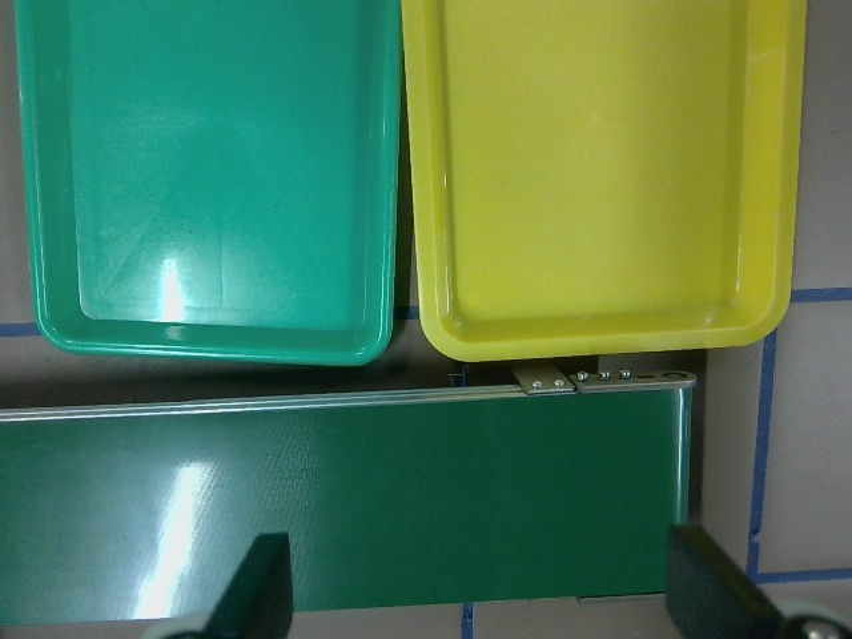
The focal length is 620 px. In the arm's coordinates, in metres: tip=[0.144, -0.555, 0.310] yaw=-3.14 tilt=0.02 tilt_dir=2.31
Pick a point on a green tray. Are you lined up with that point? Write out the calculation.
Green tray: pixel (211, 145)
Where the gripper would land: (440, 350)
Offset right in the image ≈ -0.158 m
Offset up in the image ≈ 0.147 m
Image right, in the arm's axes = (cos(yaw), sin(yaw)) = (cos(-3.14), sin(-3.14)) = (-1.000, -0.002)
Image up, in the arm's axes = (-sin(yaw), cos(yaw)) = (0.002, -1.000)
Move = offset right × image right + offset up × image up = -0.158 × (-1.000, -0.002) + 0.147 × (0.002, -1.000) = (0.158, -0.147) m
New position = tip + move = (0.144, -0.555) + (0.158, -0.147) = (0.302, -0.702) m
Distance to move = √(0.158² + (-0.147)²) = 0.216 m
Lined up (within 0.02 m)? 0.216 ≥ 0.02, so no
